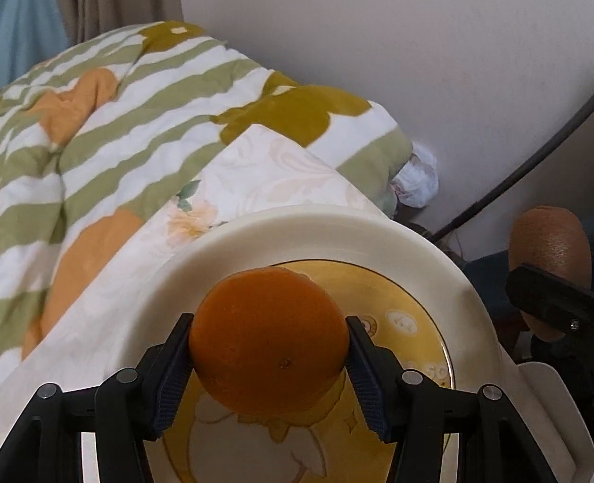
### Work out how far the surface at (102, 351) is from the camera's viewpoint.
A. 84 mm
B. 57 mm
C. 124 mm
C

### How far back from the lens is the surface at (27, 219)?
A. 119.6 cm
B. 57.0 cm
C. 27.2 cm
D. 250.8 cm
C

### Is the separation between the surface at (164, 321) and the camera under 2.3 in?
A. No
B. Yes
A

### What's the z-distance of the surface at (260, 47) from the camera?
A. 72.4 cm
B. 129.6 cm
A

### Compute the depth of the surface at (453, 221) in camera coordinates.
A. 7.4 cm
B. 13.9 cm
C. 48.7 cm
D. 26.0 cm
C

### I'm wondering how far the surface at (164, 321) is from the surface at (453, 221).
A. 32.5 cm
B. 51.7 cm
B

